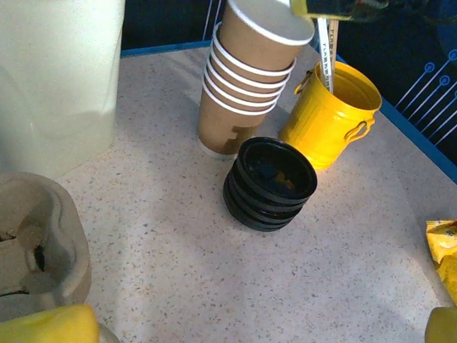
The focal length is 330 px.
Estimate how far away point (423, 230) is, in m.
0.478
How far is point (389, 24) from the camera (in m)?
0.628
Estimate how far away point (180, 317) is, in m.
0.298
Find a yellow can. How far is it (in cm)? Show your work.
Position in the image: (326, 120)
Opposite edges: (298, 85), (358, 138)
Size in pixels = √((358 - 298)² + (138 - 85)²) = 80 px
Physical size ≈ 10.7 cm
Depth = focal length · physical size / size in pixels = 330 · 10.7 / 80 = 44.1 cm
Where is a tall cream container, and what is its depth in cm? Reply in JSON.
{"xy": [52, 51], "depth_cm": 22.8}
